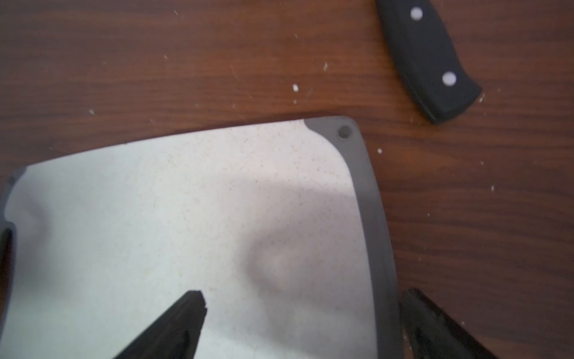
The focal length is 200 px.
Prompt: In a 1x2 grid whose cells are indexed by decreasing x, which cell contains the black handle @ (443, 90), column 0 or column 1?
Response: column 0

Prompt: Is the statement 'the black handle is to the left of the gripper, as the camera sees it' true or false?
Response: false

